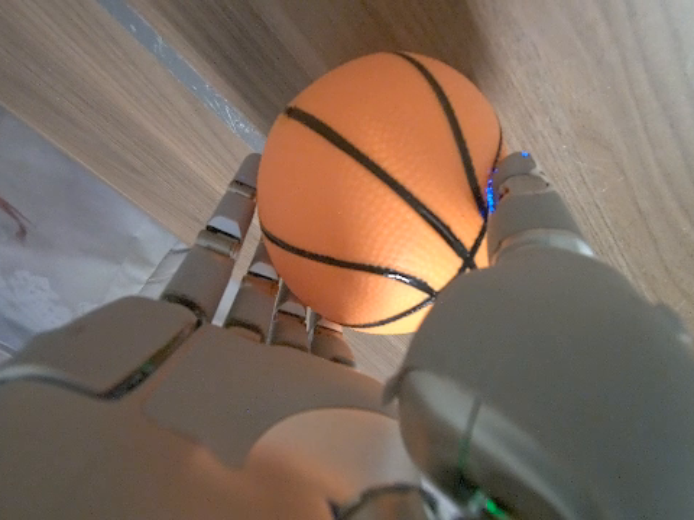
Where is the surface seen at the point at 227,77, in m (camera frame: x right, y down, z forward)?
(-0.077, -0.109, 0.206)

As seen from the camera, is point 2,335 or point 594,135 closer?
point 594,135

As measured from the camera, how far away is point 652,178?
16.9cm

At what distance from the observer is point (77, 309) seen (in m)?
0.36

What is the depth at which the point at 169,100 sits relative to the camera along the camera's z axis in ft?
0.78

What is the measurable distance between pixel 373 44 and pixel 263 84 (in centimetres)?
7.6

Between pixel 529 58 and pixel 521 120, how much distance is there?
0.03m

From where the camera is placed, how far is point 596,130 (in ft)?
0.53

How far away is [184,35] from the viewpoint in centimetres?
19.4

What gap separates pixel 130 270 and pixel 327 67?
36.7 centimetres

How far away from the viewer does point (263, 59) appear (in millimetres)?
190

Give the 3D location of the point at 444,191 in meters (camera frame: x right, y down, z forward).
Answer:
(0.030, -0.019, 0.102)

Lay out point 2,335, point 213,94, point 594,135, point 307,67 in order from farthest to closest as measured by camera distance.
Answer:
point 2,335, point 213,94, point 307,67, point 594,135

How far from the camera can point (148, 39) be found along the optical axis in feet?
0.67

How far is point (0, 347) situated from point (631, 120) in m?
0.53

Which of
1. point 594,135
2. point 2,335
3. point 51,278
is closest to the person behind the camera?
point 594,135

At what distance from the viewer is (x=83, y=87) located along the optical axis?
26.1 cm

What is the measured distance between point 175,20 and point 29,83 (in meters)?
0.21

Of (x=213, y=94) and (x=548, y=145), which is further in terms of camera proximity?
(x=213, y=94)

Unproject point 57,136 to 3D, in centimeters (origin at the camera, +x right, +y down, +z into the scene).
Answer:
(-32.1, -12.6, 33.8)

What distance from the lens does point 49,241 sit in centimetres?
35.0

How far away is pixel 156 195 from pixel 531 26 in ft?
1.21

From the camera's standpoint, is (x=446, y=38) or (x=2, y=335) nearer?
(x=446, y=38)
